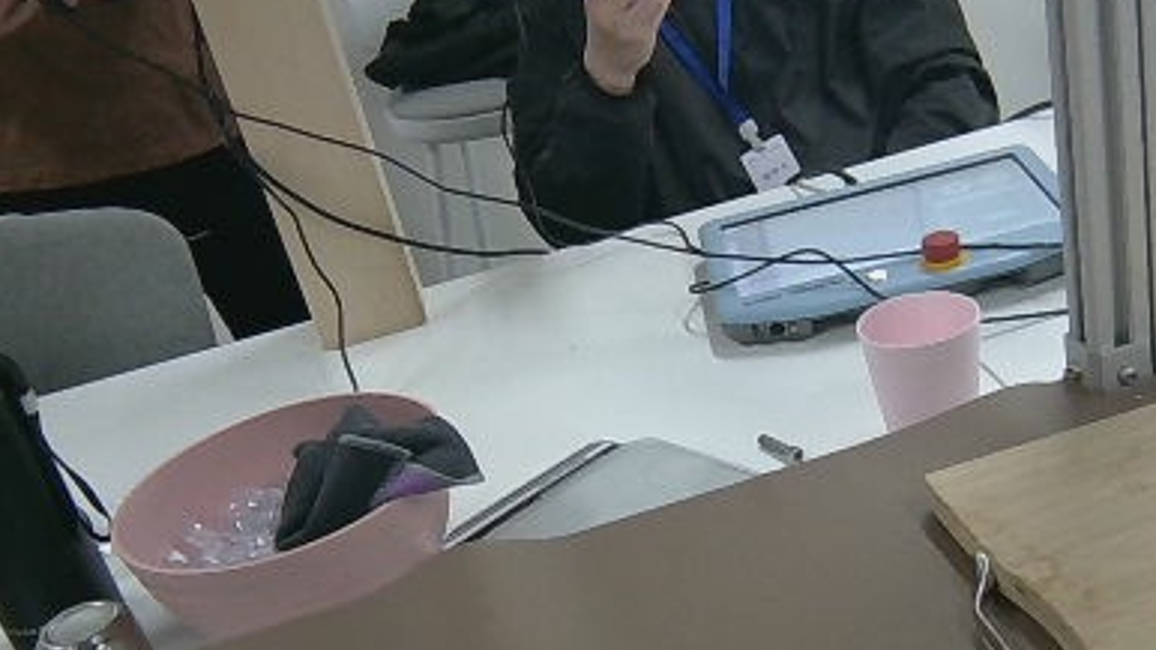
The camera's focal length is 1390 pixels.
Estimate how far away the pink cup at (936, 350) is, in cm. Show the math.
Actual size ≈ 6.6 cm
Edge pixels: (871, 369), (977, 340)
Size in pixels = √((977 − 871)² + (369 − 340)²) = 110 px
Distance = focal length × actual size ÷ size in pixels = 1390 × 6.6 ÷ 110 = 83.4 cm
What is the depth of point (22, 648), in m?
0.864
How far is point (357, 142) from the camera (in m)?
1.159
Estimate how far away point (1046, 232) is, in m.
1.060
